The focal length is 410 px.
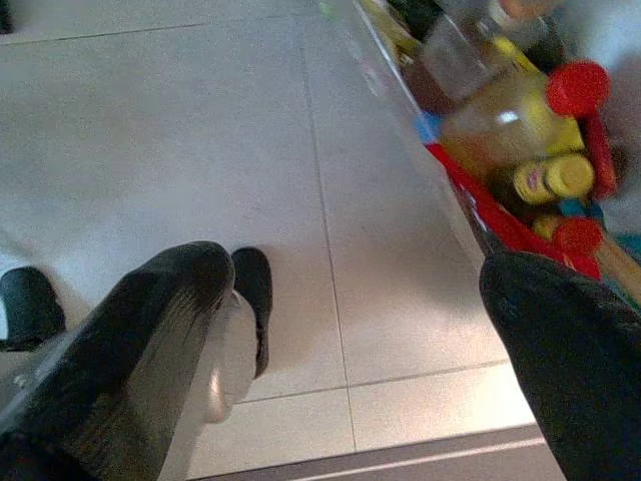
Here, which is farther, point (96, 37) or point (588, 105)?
point (96, 37)

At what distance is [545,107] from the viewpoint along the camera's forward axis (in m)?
0.32

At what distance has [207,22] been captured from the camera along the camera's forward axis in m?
0.64

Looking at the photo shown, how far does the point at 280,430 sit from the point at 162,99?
566mm

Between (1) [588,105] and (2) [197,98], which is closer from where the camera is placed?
(1) [588,105]

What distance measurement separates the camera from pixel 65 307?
0.63m

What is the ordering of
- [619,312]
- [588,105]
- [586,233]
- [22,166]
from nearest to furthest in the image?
[619,312]
[588,105]
[586,233]
[22,166]

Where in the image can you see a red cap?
[578, 89]

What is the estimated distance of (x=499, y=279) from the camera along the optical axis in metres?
0.09

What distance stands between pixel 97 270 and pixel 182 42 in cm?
38.0

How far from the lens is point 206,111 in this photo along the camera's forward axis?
2.104 ft

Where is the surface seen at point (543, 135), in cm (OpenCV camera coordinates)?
(18.7, -8.4, 34.0)

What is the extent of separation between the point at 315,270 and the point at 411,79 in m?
0.34

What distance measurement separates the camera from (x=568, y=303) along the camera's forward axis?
2.76 inches

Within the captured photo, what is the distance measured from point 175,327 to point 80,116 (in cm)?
68.7

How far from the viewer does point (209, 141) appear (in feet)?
2.11

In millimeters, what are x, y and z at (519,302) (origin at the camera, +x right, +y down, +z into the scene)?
(42, 14, 85)

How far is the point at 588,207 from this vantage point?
38.5 centimetres
